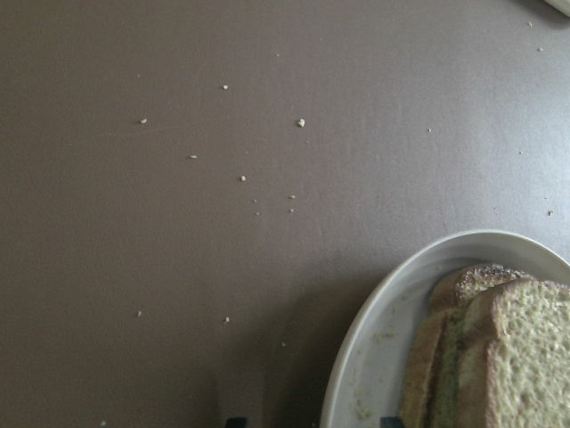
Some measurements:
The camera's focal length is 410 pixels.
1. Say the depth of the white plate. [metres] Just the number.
0.182
